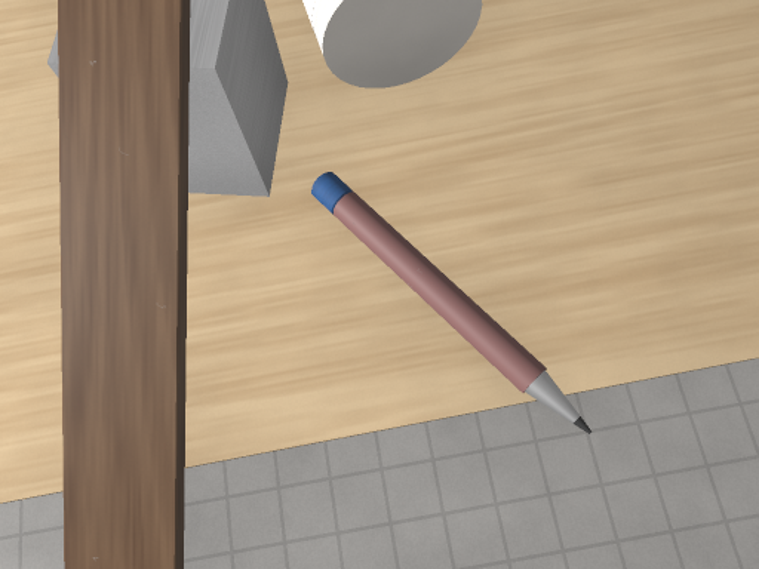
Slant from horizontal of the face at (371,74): 90°
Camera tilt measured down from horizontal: 68°
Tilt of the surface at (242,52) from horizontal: 90°
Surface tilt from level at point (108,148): 29°
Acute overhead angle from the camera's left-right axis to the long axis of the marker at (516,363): 47°
